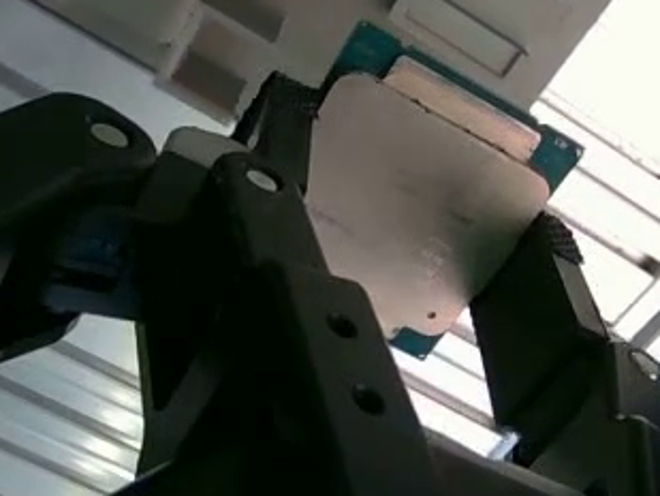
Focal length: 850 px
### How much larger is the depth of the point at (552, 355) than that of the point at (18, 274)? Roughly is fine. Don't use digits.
Three centimetres.

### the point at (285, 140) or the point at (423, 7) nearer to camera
The point at (285, 140).

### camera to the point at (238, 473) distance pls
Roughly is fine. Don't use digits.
Eight centimetres.

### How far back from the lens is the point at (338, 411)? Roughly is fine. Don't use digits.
Eight centimetres.

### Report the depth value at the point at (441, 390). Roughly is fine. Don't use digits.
Forty-four centimetres.

